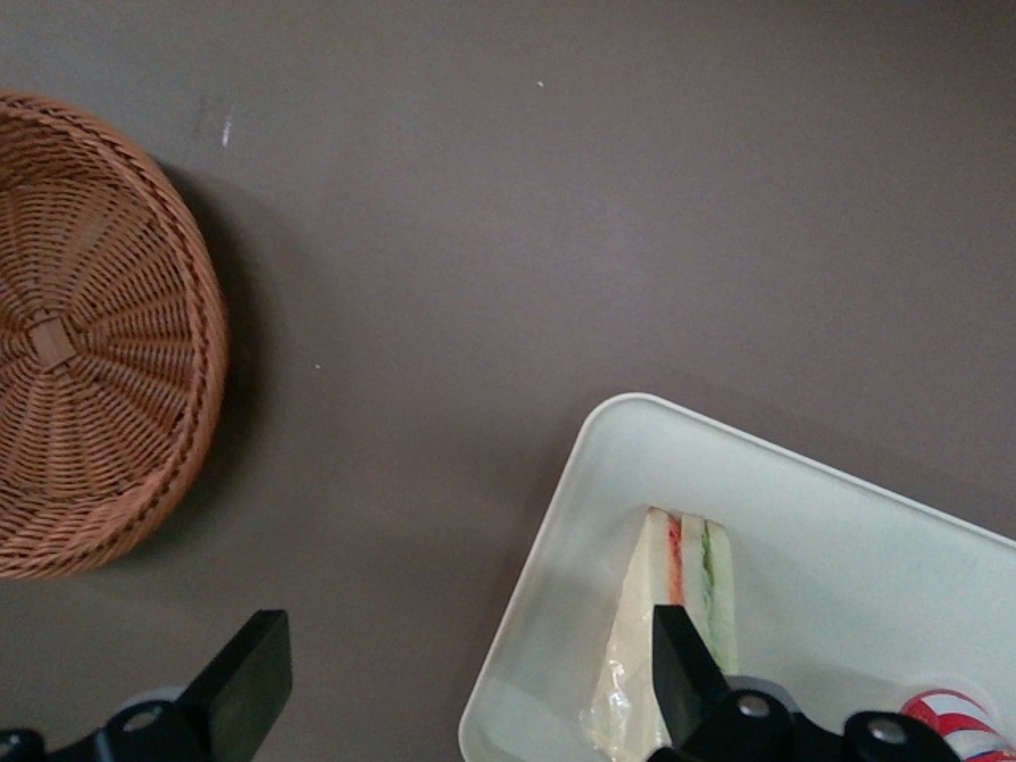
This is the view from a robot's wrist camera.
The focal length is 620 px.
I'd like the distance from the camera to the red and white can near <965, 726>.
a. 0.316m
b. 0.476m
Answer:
a. 0.316m
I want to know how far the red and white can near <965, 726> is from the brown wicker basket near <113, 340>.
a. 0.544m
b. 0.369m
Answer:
a. 0.544m
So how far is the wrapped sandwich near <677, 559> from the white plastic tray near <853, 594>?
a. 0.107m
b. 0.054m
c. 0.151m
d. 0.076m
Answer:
a. 0.107m
